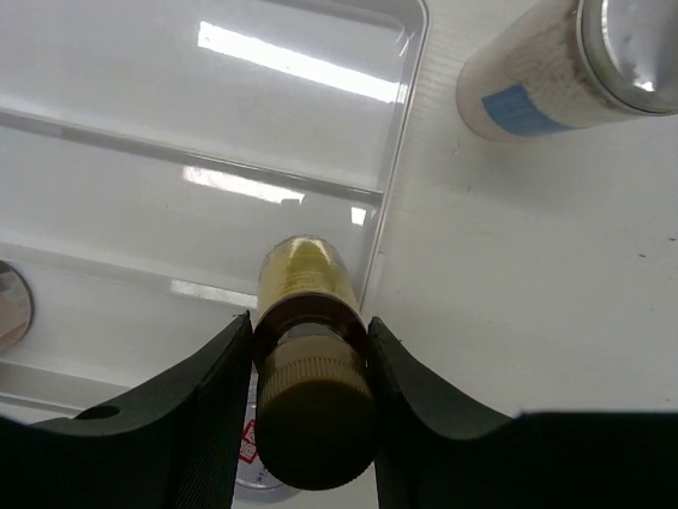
Pick the farther one: the point at (91, 268) or the point at (315, 469). point at (91, 268)
Please give distance of the point at (315, 469) from the point at (394, 233). Report lengths in cm. Number only. 21.6
Is the point at (281, 275) or is the point at (199, 85) the farther one from the camera? point at (199, 85)
i need the depth for the point at (489, 21)
Report lengths in cm. Number only. 28.4
Compute the depth of the point at (394, 233) in camera coordinates. Report lengths in cm. Number only. 30.3
how far apart the point at (489, 21) and the point at (199, 85)
Report lengths in cm. Number only. 17.5
Could you tell me how far apart the point at (91, 268) and the point at (281, 275) really are? Report lengths in cm. Number only. 18.3
